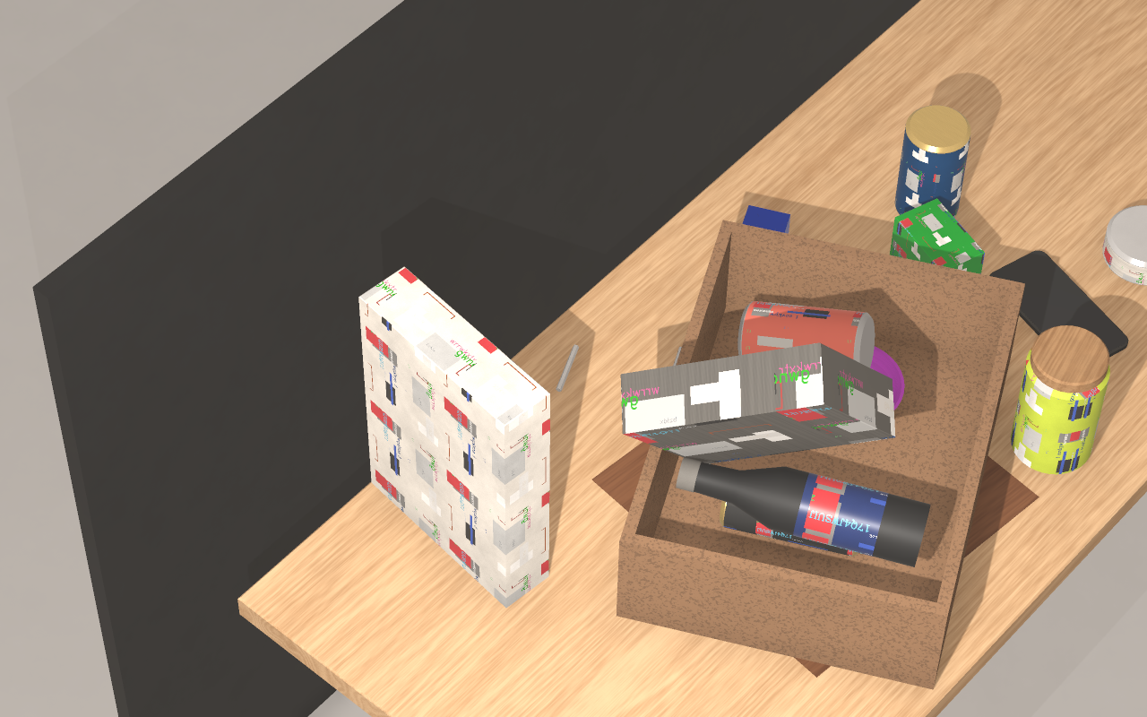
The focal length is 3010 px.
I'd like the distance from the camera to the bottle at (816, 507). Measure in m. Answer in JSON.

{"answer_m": 2.75}

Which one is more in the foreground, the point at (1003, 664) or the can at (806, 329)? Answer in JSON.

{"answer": "can at (806, 329)"}

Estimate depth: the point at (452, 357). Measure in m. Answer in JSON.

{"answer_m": 2.63}

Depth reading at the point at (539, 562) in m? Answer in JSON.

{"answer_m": 2.79}

